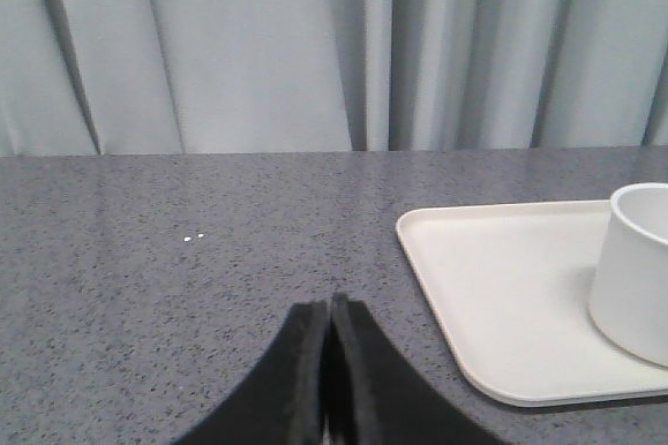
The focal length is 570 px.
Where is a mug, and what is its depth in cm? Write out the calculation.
Position in the image: (643, 291)
Opposite edges: (642, 183), (642, 356)
Apparent size = 356 - 183 = 173 px
Physical size ~ 10.9 cm
Distance = focal length * physical size / apparent size = 570 * 10.9 / 173 = 35.9 cm
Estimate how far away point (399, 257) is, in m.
0.45
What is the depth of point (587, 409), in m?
0.32
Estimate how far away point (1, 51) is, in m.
0.53
